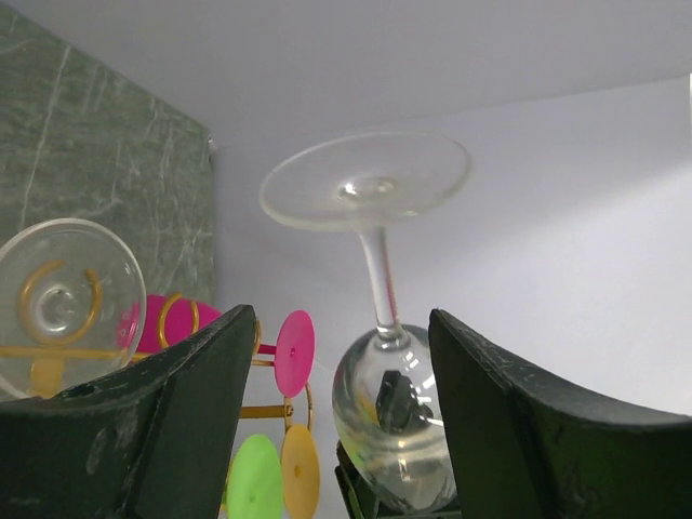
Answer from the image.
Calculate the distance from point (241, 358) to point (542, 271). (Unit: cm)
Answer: ~71.7 centimeters
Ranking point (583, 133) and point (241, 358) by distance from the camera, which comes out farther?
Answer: point (583, 133)
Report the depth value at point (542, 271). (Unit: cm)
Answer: ~74.1 centimeters
